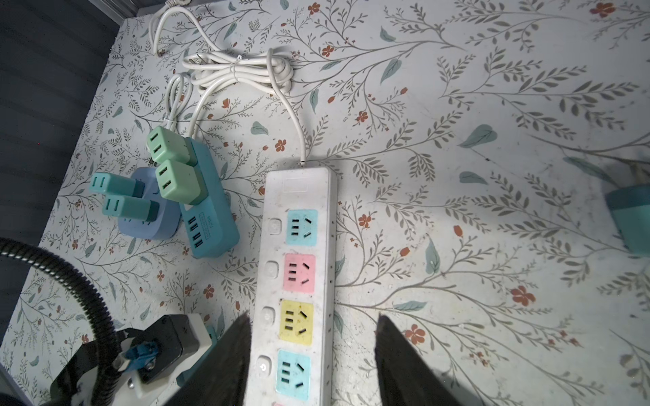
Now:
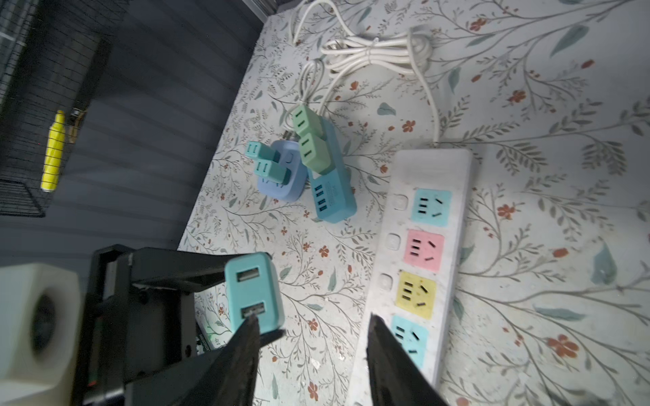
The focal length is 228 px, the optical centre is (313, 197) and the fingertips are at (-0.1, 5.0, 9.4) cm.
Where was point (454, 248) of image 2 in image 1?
[325, 265]
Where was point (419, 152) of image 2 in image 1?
[287, 172]
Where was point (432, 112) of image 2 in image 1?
[298, 132]
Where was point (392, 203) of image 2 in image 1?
[267, 229]
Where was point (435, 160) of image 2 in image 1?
[301, 179]
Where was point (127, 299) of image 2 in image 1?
out of view
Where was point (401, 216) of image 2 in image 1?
[277, 241]
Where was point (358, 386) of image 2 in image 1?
out of view
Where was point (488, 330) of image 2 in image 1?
[363, 336]
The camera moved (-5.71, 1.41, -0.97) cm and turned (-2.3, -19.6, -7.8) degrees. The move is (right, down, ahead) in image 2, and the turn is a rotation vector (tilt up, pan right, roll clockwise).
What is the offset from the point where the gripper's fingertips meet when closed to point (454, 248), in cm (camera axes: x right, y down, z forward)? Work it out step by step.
In image 1: (325, 265)
Lens distortion: small
Without the rotation = (325, 265) rotated by (2.3, 19.6, 7.8) degrees = (397, 266)
Disparity in x = 397 − 454 = -57 px
Pixels from centre = 397 − 313 = 84 px
Depth = (focal length × move right − pixels from centre × move ahead) ÷ disparity = (228 × (-5.71) − 84 × (-0.97)) ÷ (-57) = (-1301.88 − (-81.48)) ÷ (-57) = -1220.4 ÷ (-57) = 21.4 cm
Right of the camera ≈ 13.3 cm
Down from the camera ≈ 4.4 cm
Offset = (right, down, depth) − fingertips = (13.3, 4.4, 21.4) − (-0.1, 5.0, 9.4) = (13.4, -0.6, 12.0) cm
If I closed now, would that point be between the fingertips? no
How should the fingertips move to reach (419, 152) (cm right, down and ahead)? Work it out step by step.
In image 1: (287, 172)
Lens distortion: small
Without the rotation = (287, 172) rotated by (2.3, 19.6, 7.8) degrees = (370, 164)
Disparity in x = 370 − 419 = -49 px
Pixels from centre = 370 − 313 = 57 px
Depth = (focal length × move right − pixels from centre × move ahead) ÷ disparity = (228 × (-5.71) − 57 × (-0.97)) ÷ (-49) = (-1301.88 − (-55.29)) ÷ (-49) = -1246.59 ÷ (-49) = 25.4 cm
Right of the camera ≈ 11.9 cm
Down from the camera ≈ -4.8 cm
Offset = (right, down, depth) − fingertips = (11.9, -4.8, 25.4) − (-0.1, 5.0, 9.4) = (12.0, -9.8, 16.0) cm
If I closed now, would that point be between the fingertips? no
